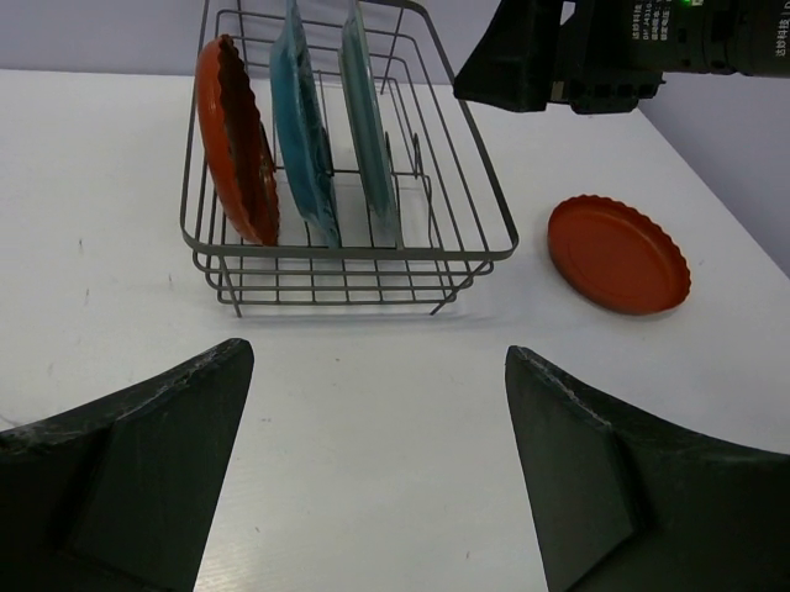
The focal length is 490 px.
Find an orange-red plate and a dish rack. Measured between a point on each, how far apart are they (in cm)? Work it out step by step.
Orange-red plate: at (612, 253), depth ≈ 56.6 cm
Dish rack: at (459, 231), depth ≈ 53.2 cm
Gap in the image plane ≈ 18.6 cm
Depth gap = 56.6 - 53.2 = 3.4 cm
Straight-line distance = √(gap in the image plane² + depth gap²) = √(18.6² + 3.4²) = 18.9 cm
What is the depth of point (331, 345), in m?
0.41
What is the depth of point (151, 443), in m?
0.09
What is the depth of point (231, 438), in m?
0.14
